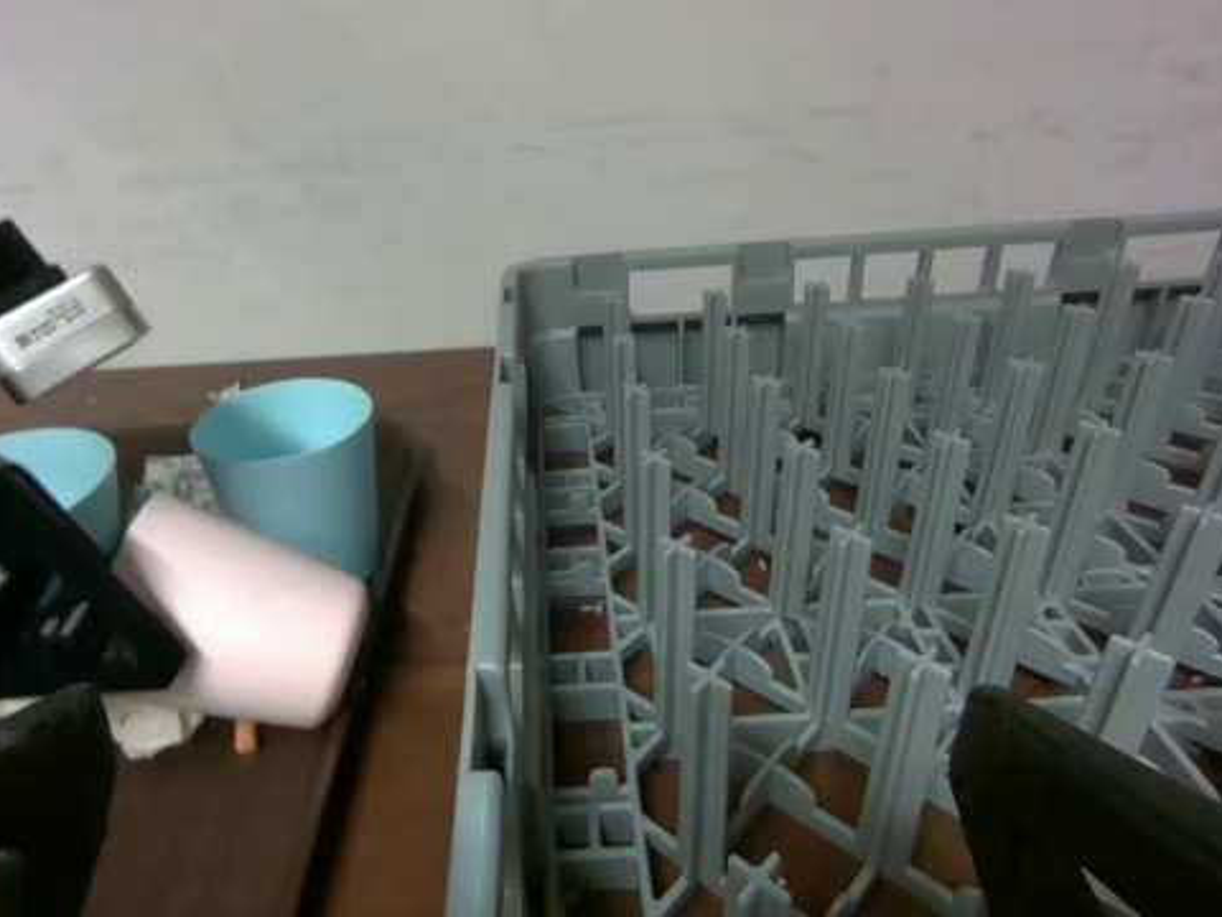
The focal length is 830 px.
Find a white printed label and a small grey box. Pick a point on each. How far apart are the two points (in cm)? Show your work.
White printed label: at (54, 322), depth ≈ 23.2 cm
Small grey box: at (95, 289), depth ≈ 23.8 cm
Difference across the image ≈ 1.4 cm
Depth difference = 23.8 − 23.2 = 0.6 cm
Total distance = √(difference across the image² + depth difference²) = √(1.4² + 0.6²) = 1.5 cm
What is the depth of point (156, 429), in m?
0.537
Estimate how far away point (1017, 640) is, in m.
0.267
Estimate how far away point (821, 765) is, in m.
0.278
